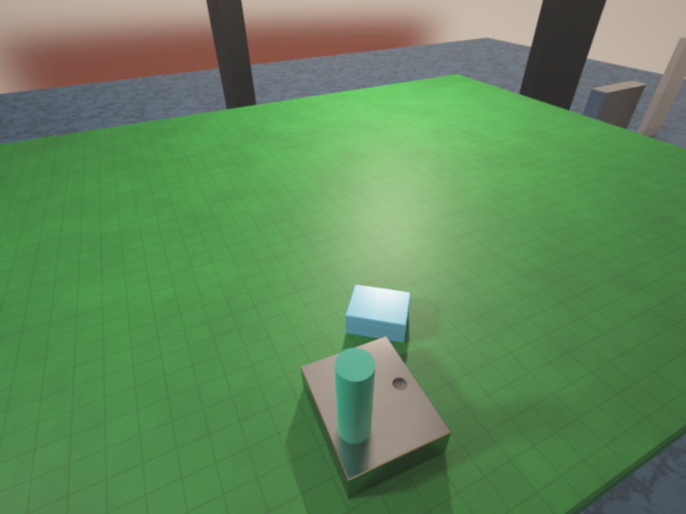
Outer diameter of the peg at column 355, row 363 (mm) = 22
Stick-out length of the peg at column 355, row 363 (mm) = 64
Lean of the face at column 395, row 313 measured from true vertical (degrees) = 90
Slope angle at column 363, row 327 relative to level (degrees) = 90
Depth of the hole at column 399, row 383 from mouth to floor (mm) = 5
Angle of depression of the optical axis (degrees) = 38
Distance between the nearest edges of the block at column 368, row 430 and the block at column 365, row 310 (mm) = 18
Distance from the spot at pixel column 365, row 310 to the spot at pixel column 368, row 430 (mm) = 113
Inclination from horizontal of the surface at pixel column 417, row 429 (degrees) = 0
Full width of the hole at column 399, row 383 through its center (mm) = 10
